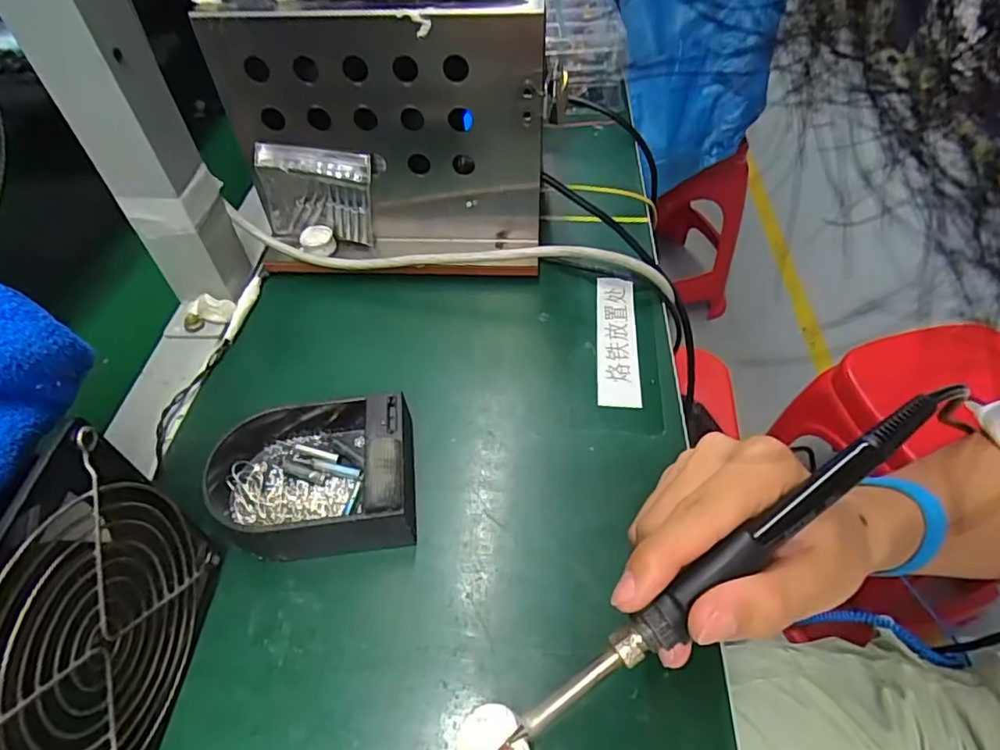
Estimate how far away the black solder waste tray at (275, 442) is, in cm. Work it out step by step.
Edges: (202, 476), (414, 476)
Physical size: about 11.0 cm
Size in the image = 414 - 202 = 212 px
Focal length: about 570 px
Distance from the camera = focal length * physical size / size in the image = 570 * 11.0 / 212 = 29.6 cm
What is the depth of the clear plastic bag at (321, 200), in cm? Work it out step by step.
Edges: (256, 183), (371, 183)
Physical size: about 8.0 cm
Size in the image = 371 - 256 = 115 px
Distance from the camera = focal length * physical size / size in the image = 570 * 8.0 / 115 = 39.7 cm
